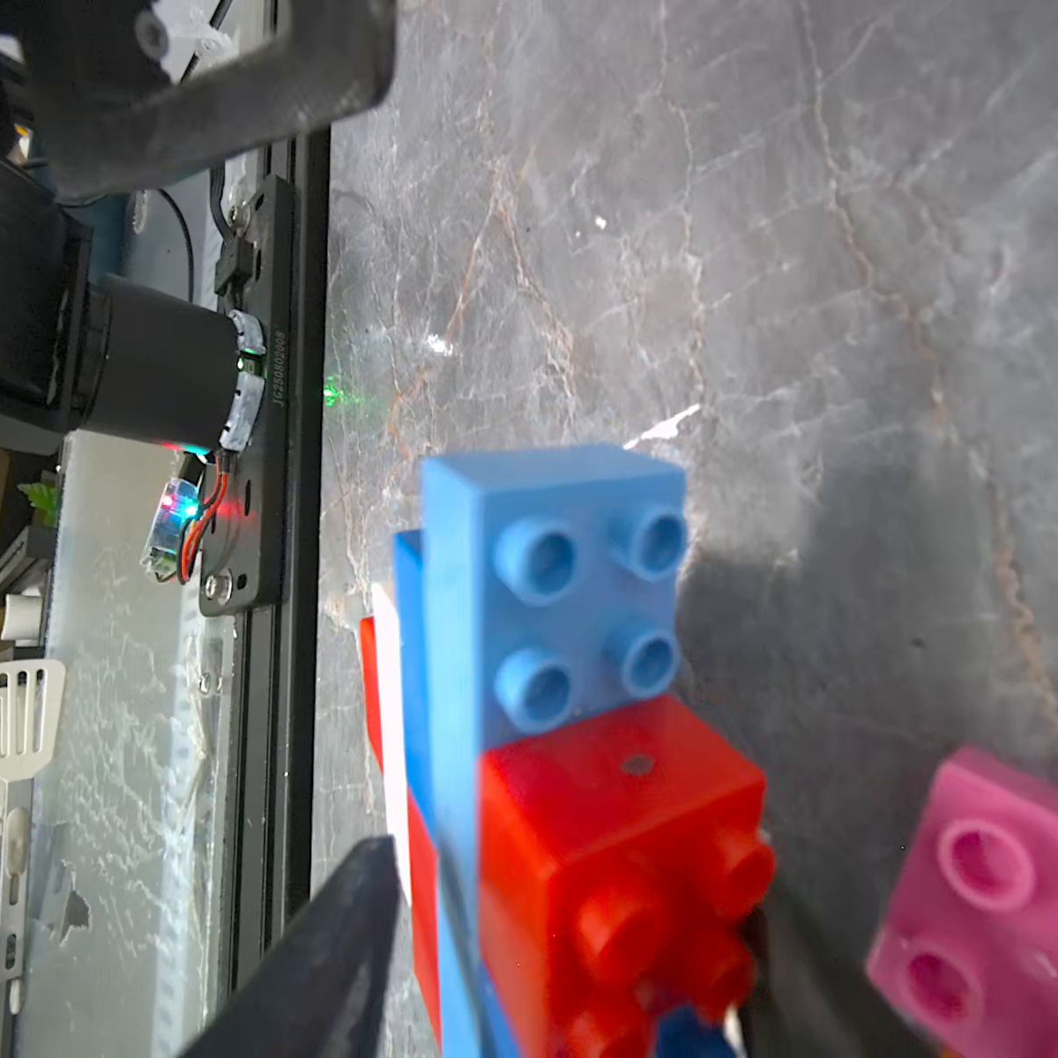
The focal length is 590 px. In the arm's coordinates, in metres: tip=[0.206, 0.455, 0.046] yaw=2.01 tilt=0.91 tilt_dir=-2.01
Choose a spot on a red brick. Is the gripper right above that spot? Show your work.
Red brick: pixel (625, 852)
Where the gripper would land: (556, 865)
Gap right in the picture ≈ 0.027 m
Gap up in the picture ≈ 0.012 m
Picture right, in the arm's axes = (cos(yaw), sin(yaw)) = (cos(2.01), sin(2.01)) = (-0.425, 0.905)
Picture up, in the arm's axes = (-sin(yaw), cos(yaw)) = (-0.905, -0.425)
Move = gap right × picture right + gap up × picture up = 0.027 × (-0.425, 0.905) + 0.012 × (-0.905, -0.425) = (-0.022, 0.019) m
Target = tip + move = (0.206, 0.455) + (-0.022, 0.019) = (0.184, 0.474) m
Length of the move = √((-0.022)² + 0.019²) = 0.029 m
Lined up (within 0.02 m)? 0.029 ≥ 0.02, so no
